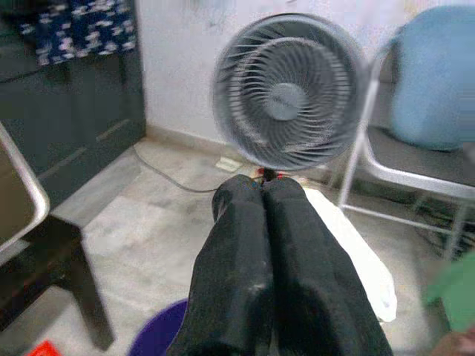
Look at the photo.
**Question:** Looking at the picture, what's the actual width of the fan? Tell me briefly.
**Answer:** Edge to edge, the fan spans 0.243 m.

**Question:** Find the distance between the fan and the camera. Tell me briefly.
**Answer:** From where the picture was taken, the fan is about 0.488 m away.

